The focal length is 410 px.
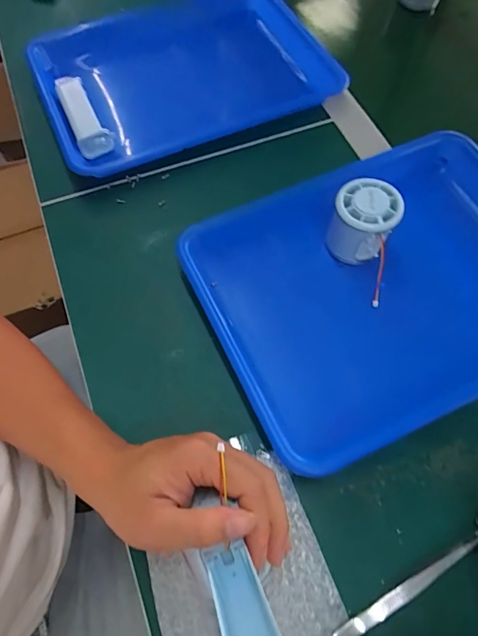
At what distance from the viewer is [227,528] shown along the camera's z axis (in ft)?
0.750

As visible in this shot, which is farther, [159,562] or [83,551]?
[83,551]

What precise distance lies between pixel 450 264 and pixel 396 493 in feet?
0.750

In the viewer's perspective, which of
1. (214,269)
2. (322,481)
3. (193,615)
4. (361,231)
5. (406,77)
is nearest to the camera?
(193,615)

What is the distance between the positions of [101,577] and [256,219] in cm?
39.3

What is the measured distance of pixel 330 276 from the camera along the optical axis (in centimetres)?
41.3

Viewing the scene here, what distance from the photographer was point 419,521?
1.024 feet

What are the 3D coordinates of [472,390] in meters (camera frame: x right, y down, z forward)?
(0.187, 0.059, 0.338)

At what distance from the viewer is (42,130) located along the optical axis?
0.494 meters

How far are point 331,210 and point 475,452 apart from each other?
25.4 cm

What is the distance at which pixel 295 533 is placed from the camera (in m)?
0.300

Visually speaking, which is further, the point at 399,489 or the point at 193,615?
the point at 399,489

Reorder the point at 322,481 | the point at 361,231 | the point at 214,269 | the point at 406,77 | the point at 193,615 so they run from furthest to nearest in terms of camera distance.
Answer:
the point at 406,77 > the point at 214,269 > the point at 361,231 > the point at 322,481 > the point at 193,615

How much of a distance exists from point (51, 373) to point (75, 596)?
23.9 cm

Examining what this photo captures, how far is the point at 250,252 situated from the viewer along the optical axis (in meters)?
0.416

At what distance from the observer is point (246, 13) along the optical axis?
23.88 inches

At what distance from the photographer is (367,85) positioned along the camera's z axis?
0.809 meters

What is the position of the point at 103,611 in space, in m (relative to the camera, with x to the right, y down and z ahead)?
(-0.135, 0.293, 0.390)

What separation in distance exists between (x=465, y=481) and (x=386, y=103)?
76.5 cm

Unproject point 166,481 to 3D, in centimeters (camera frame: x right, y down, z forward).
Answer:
(-4.4, 9.9, 24.1)

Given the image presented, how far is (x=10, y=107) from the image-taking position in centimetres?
110.7

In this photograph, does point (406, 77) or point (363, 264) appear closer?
point (363, 264)

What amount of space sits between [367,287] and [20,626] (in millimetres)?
421
